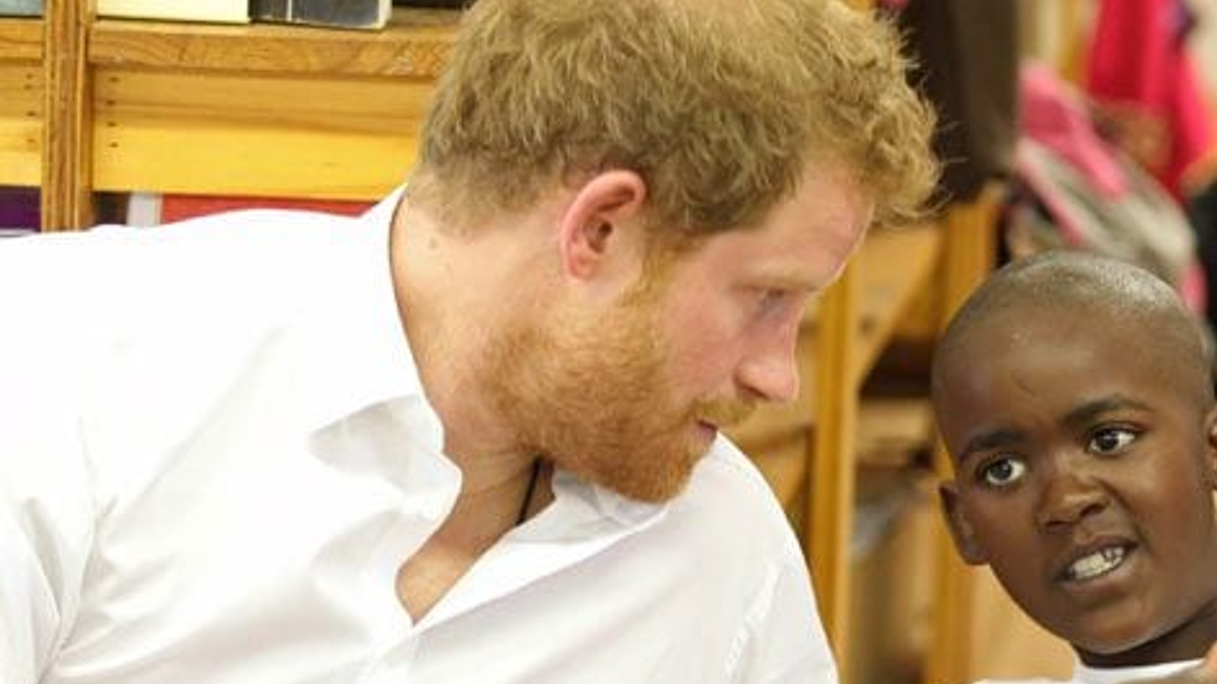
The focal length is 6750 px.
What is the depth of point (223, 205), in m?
4.937
